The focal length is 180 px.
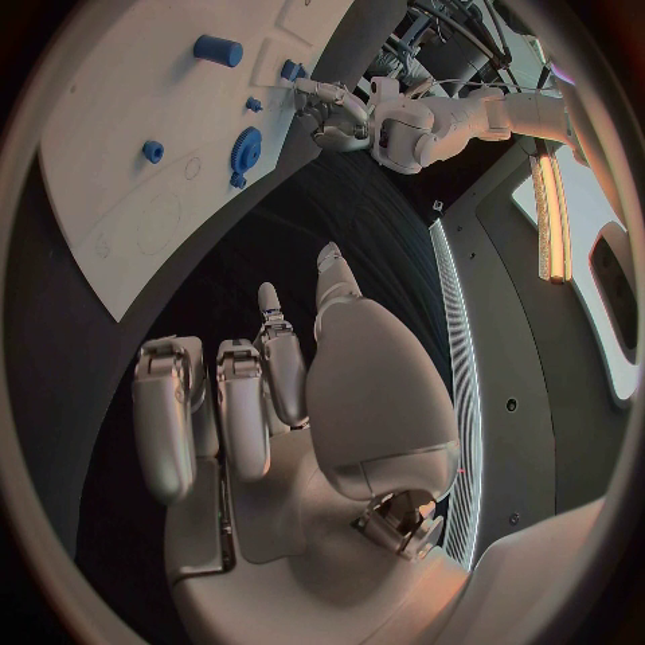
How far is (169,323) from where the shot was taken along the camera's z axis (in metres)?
0.25

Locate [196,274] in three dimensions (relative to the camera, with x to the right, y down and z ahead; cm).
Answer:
(-23.1, -7.1, 29.6)

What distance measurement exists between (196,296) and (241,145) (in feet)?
0.73

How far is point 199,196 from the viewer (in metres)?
0.19

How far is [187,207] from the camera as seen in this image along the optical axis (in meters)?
0.18

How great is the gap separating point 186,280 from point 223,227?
0.12 m

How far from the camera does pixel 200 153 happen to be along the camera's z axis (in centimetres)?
14.6

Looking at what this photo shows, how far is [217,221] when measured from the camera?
0.29 metres

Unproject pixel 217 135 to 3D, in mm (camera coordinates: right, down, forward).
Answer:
(-118, -175, 148)

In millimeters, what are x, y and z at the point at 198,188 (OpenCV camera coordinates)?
(-153, -136, 178)

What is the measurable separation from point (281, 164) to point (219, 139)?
31.7 cm

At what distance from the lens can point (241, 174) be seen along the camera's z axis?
0.23 m

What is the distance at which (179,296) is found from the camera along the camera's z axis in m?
0.27

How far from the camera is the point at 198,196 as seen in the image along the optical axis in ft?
0.61

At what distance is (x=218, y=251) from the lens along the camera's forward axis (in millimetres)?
336
